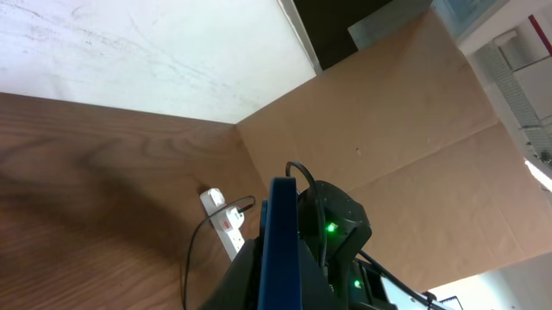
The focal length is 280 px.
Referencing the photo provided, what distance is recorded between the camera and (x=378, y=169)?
3.023 feet

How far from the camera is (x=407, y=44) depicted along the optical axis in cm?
87.9

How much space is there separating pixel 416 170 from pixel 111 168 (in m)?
0.832

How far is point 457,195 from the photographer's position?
0.856m

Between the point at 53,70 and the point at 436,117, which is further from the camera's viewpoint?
the point at 436,117

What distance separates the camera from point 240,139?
1057 mm

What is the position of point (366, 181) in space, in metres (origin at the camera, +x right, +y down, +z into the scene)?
(0.293, 0.086, 0.934)

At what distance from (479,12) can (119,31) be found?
326.6cm

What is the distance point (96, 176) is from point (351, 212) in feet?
1.248

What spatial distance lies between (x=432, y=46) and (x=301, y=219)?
0.856 m

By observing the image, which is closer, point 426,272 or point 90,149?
point 90,149

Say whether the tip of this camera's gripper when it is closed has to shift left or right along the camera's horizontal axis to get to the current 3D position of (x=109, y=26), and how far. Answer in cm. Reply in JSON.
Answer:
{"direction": "left", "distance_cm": 20.4}

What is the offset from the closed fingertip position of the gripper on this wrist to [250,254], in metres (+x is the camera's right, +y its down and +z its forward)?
(-0.007, -0.006, -0.016)

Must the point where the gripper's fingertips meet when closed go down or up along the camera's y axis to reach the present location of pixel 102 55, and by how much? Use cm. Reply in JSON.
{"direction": "up", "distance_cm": 17.1}

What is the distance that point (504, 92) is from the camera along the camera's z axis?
2.877m

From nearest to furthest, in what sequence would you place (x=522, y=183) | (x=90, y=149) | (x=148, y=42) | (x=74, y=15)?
(x=74, y=15)
(x=148, y=42)
(x=90, y=149)
(x=522, y=183)

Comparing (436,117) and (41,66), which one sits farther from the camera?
(436,117)

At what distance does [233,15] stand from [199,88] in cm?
23.0

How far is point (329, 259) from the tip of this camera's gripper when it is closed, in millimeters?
179

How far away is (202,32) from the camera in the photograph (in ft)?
1.432

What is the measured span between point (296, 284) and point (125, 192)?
467 millimetres

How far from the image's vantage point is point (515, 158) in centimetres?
80.7

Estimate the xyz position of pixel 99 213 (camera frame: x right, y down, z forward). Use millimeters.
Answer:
(-255, 84, 396)

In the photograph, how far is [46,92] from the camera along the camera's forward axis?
396 mm

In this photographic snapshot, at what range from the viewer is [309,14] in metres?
0.741

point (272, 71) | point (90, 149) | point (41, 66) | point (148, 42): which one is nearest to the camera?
point (41, 66)

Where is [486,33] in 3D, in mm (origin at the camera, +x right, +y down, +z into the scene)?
(1932, -1134, 2568)
